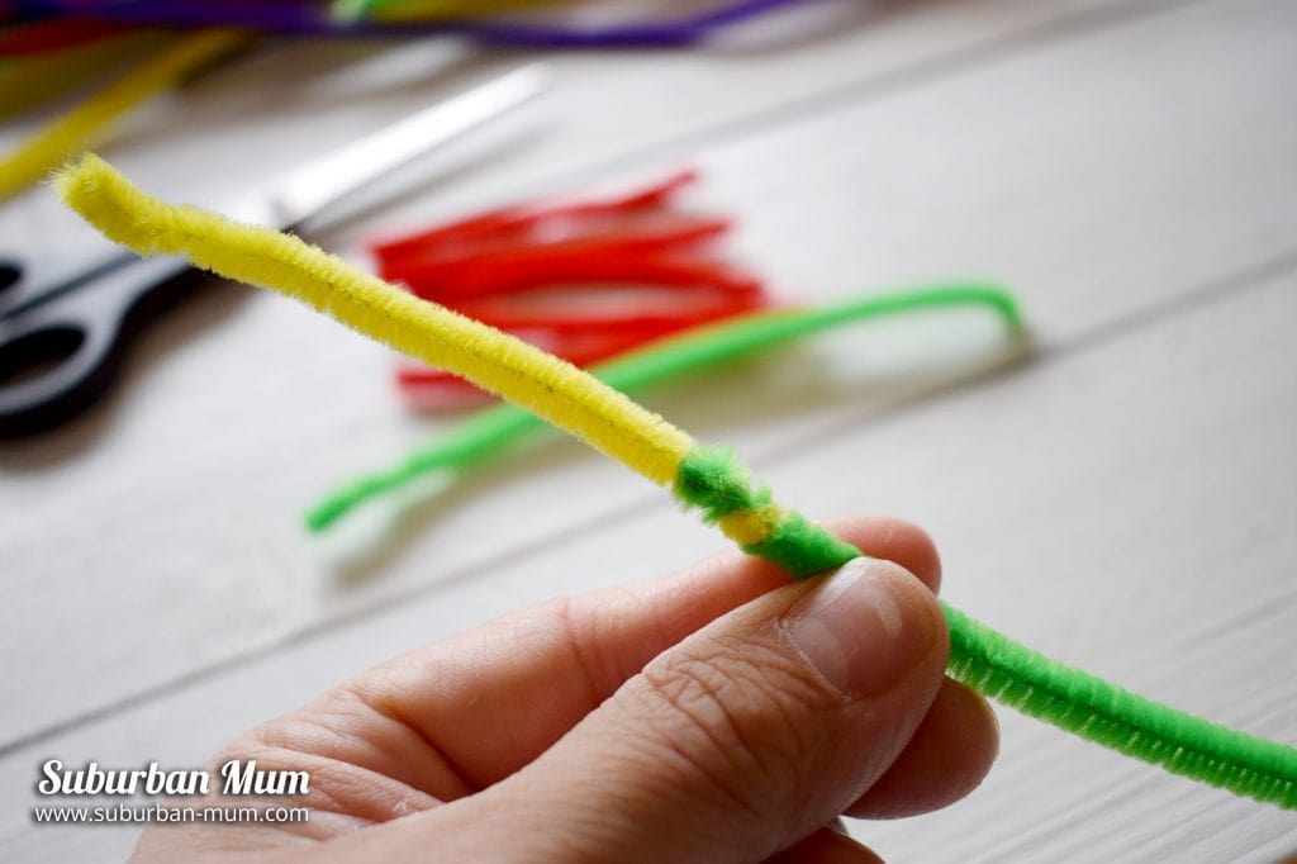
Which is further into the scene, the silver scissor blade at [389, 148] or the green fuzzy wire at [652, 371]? The silver scissor blade.
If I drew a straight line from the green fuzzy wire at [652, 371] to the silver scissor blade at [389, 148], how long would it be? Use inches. 3 inches.
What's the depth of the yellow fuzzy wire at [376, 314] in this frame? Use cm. 17 centimetres.
